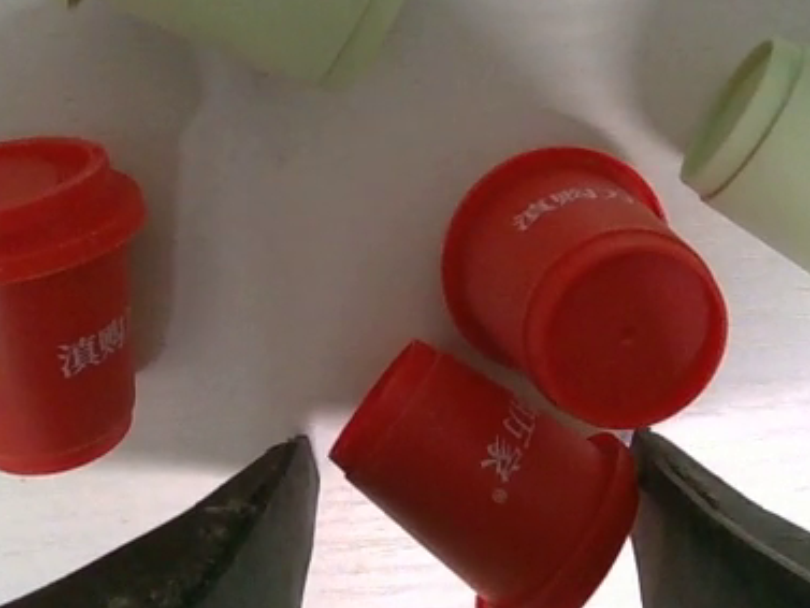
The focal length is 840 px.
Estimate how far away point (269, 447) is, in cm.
14.7
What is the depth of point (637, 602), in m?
0.164
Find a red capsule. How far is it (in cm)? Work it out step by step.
Location: (486, 482)
Edges: (361, 405), (608, 570)
Apparent size = sqrt((608 - 361)**2 + (570 - 405)**2) = 297 px
Real size ~ 4.4 cm
Depth = focal length * real size / apparent size = 840 * 4.4 / 297 = 12.4 cm
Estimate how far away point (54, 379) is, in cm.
11.4
